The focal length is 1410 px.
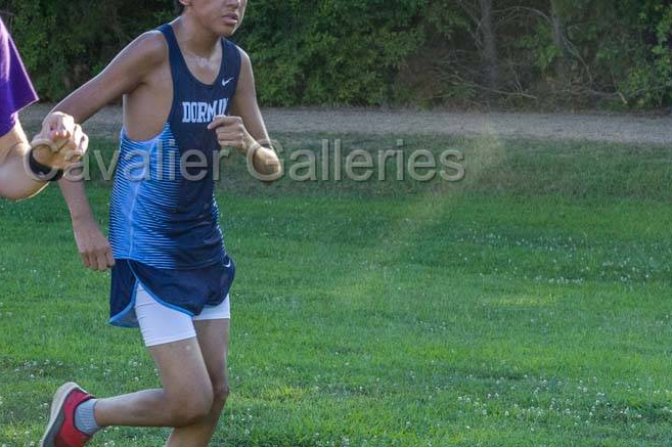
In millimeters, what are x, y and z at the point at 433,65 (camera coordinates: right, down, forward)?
(1526, -2478, 22263)

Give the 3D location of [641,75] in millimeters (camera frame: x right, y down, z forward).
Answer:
(4422, -2154, 20710)

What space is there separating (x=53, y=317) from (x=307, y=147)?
866 centimetres

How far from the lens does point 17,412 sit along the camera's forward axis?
6.82 meters

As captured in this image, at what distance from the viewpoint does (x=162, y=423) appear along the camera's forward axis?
4.83 metres

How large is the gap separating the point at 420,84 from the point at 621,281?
35.4 ft

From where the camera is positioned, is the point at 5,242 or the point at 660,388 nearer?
the point at 660,388

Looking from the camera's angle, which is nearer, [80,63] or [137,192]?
[137,192]

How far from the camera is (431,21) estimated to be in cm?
2203

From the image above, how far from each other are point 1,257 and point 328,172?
6037mm

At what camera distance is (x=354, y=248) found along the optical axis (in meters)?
13.3

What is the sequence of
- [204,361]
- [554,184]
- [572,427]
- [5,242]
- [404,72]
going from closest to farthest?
[204,361]
[572,427]
[5,242]
[554,184]
[404,72]

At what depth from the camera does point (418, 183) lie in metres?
16.8

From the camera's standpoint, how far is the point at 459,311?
33.2 feet

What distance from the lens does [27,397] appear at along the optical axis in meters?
7.09

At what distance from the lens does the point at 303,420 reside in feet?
21.9

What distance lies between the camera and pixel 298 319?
956 centimetres

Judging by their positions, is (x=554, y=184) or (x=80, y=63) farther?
(x=80, y=63)

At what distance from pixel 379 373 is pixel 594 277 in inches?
177

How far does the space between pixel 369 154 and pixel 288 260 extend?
215 inches

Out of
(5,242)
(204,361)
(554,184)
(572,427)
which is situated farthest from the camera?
(554,184)

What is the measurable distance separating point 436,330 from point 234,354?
166cm

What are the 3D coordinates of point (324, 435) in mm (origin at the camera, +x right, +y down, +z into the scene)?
(-53, 968, 6518)
